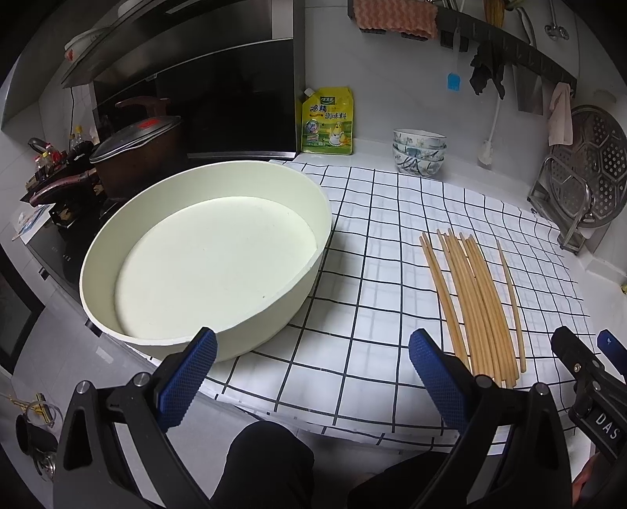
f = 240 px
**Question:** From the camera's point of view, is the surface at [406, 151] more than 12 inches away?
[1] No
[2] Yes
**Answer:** 2

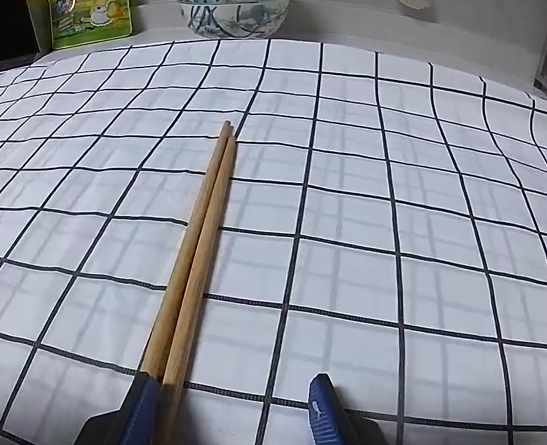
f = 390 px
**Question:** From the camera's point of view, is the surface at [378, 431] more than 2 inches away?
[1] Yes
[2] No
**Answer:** 1

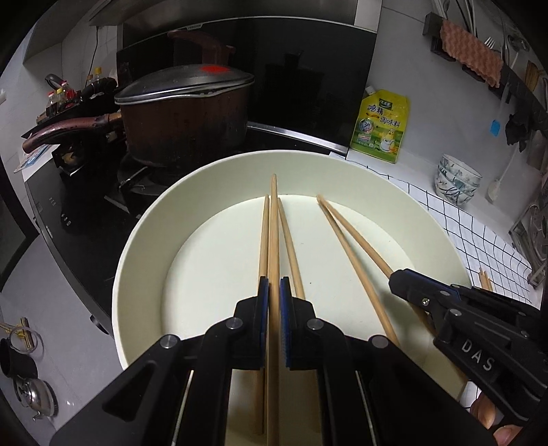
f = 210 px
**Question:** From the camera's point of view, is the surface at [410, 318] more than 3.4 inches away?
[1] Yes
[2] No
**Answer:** 1

